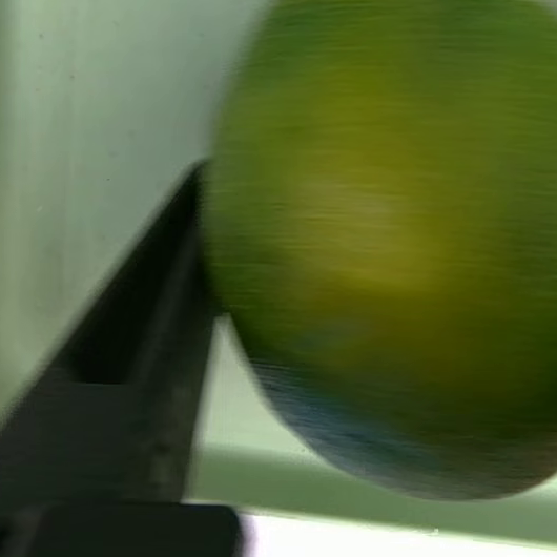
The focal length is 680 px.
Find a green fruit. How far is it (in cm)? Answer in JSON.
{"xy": [435, 212], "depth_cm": 7.6}
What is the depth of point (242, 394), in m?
0.164
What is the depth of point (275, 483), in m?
0.176
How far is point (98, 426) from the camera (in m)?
0.069
